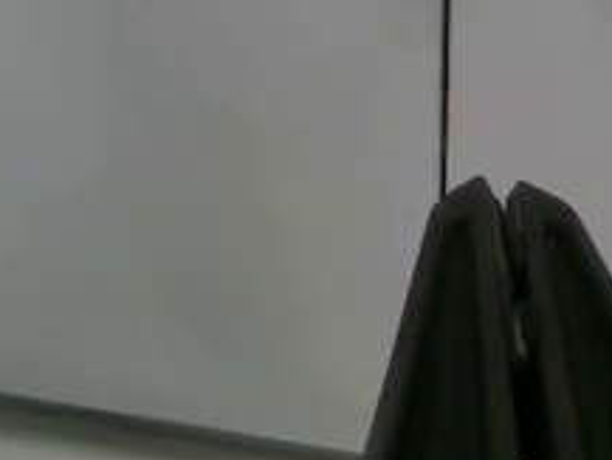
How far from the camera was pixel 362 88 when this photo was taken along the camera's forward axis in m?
0.470

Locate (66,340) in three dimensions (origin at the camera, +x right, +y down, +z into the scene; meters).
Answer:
(-0.172, 0.081, 0.700)

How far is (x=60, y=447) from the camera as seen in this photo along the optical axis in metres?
0.852

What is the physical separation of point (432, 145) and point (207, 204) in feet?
0.486

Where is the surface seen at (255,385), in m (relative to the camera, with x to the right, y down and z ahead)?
(-0.036, 0.114, 0.684)

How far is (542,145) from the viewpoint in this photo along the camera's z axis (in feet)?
1.513

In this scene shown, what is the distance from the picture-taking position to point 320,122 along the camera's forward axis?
49.4cm

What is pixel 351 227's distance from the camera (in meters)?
0.543

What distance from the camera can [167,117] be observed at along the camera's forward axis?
518mm

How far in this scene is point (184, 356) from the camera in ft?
2.224

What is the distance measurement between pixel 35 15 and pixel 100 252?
0.177 metres

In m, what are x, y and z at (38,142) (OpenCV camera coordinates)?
(-0.153, -0.050, 0.559)

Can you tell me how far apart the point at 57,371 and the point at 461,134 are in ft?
1.328

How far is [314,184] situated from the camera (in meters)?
0.526

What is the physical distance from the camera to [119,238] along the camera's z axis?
0.601 metres

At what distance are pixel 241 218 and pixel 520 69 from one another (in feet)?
0.667

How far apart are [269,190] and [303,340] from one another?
136 mm
